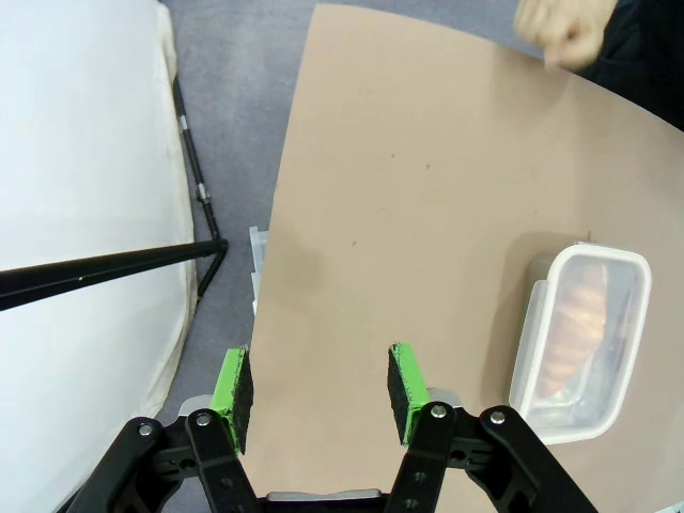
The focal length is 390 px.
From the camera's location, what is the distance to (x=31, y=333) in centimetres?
58.5

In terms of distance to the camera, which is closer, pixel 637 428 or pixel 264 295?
pixel 264 295

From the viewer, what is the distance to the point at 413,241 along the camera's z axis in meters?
0.340

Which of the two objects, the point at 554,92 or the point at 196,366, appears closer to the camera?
the point at 554,92

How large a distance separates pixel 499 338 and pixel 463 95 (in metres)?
0.234

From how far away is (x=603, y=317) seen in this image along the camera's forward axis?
1.091 feet

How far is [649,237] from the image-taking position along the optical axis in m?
0.348

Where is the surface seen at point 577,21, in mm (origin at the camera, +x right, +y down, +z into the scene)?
(194, -198, 233)

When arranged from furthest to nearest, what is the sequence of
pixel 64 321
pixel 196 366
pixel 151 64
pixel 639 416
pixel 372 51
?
1. pixel 196 366
2. pixel 151 64
3. pixel 64 321
4. pixel 639 416
5. pixel 372 51

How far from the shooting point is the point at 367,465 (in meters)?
0.360

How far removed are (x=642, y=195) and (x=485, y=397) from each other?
0.954 feet

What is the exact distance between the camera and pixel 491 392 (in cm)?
35.7

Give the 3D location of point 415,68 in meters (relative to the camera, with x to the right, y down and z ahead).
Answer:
(0.068, -0.178, 0.323)

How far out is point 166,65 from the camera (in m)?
1.100

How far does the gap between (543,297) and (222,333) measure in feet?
3.929

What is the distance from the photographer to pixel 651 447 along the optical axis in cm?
37.9

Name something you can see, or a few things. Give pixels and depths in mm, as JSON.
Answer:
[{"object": "lidded container", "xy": [584, 327], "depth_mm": 352}]

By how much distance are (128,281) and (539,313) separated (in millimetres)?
952
